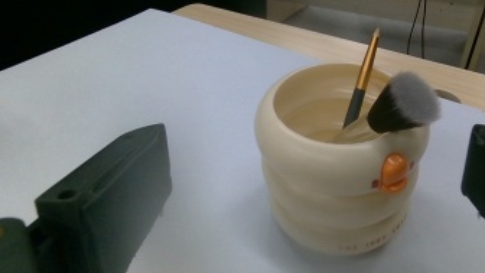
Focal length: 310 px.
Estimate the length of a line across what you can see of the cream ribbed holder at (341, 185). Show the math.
True span ≈ 12.2 cm
Edges: (342, 64), (342, 253)
Apparent span = 253 - 64 = 189 px
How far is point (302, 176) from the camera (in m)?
0.165
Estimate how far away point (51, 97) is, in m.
0.395
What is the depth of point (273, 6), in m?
1.954
